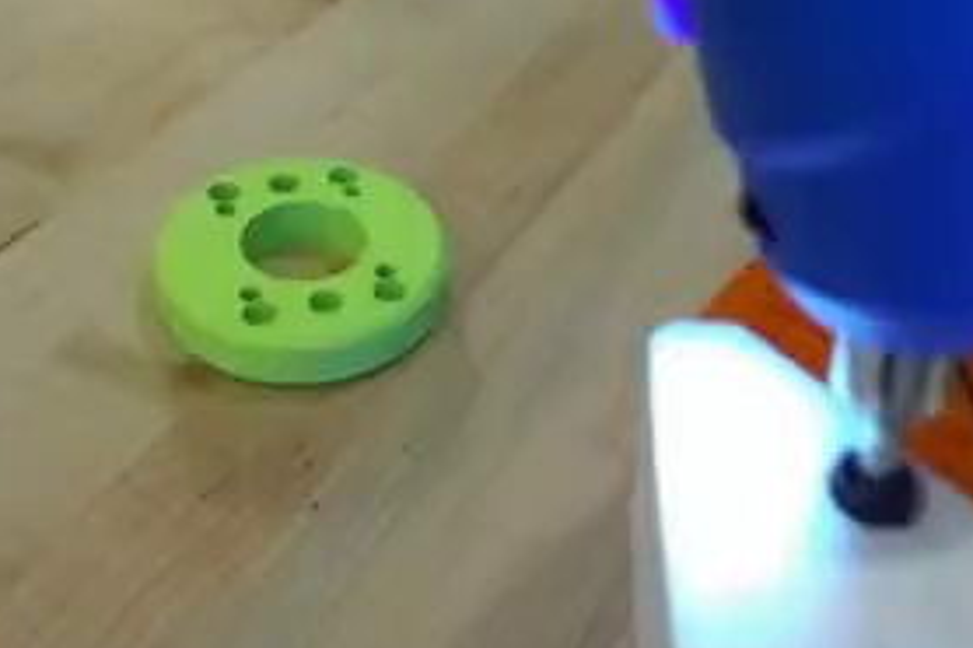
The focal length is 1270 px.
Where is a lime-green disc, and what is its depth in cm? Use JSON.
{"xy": [299, 246], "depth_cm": 41.3}
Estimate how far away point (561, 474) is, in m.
0.360
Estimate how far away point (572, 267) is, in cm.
42.9
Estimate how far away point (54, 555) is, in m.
0.319
